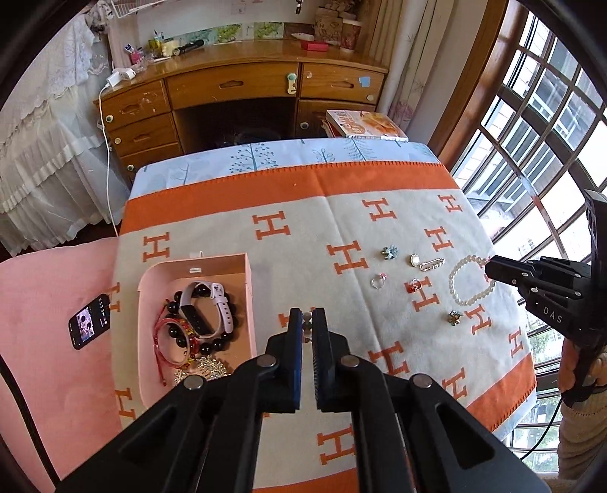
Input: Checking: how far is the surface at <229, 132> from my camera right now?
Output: Approx. 100.6 cm.
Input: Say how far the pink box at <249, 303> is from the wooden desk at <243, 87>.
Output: Approx. 81.7 cm.
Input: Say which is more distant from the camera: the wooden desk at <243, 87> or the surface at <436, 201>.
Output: The wooden desk at <243, 87>.
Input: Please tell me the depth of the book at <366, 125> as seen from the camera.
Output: Approx. 66.1 cm.
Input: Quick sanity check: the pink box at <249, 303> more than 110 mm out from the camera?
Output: Yes.
